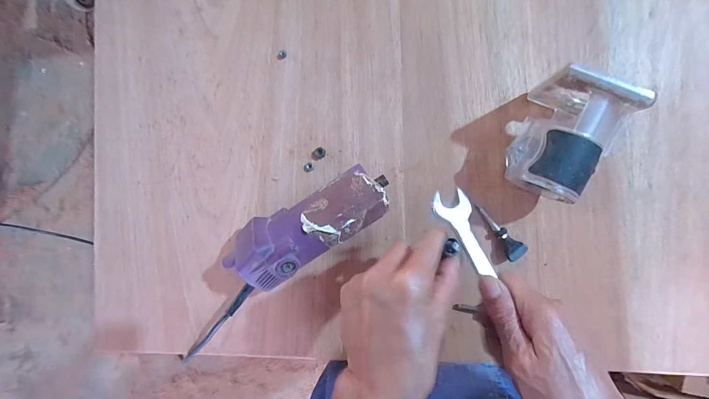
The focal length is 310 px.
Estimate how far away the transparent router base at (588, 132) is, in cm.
31.0
